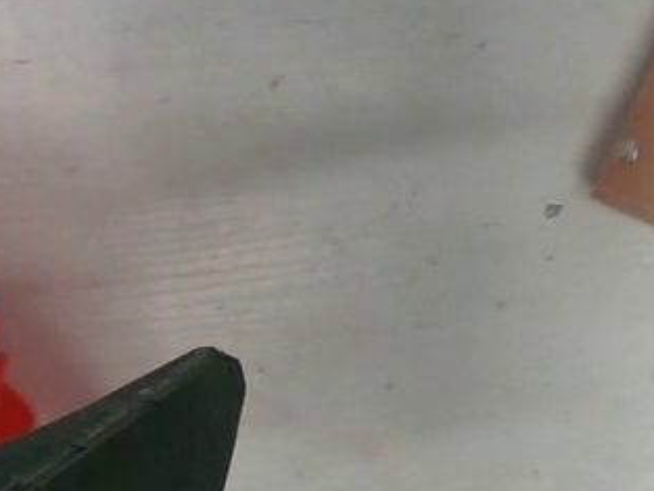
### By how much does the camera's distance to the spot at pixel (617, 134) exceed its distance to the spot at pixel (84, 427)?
By about 138 millimetres.

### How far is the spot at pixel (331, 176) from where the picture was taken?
Depth: 243 millimetres.

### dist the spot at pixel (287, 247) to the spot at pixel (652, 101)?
The distance is about 107 millimetres.

